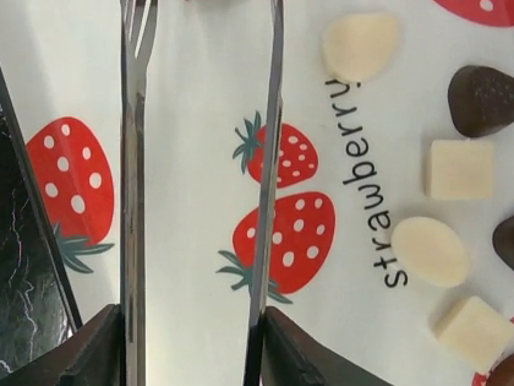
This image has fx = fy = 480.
If someone slid the white square at pixel 461,174 farther out on the gripper's same side, would it move left or right as seen by the camera?
=> Right
Nudging the white square at pixel 461,174 so it sits further from the image's vertical centre line means moving it which way, right or left?
=> Right
